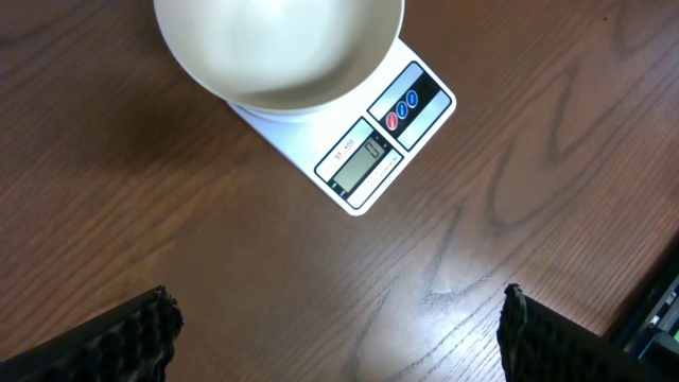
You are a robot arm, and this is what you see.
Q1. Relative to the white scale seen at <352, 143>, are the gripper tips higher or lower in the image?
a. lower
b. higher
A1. a

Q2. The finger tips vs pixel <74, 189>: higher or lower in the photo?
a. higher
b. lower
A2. b

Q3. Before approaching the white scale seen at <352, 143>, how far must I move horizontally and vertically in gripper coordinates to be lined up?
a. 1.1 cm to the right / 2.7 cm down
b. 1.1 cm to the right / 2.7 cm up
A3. a

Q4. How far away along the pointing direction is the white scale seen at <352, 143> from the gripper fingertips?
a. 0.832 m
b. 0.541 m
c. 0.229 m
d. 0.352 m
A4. c

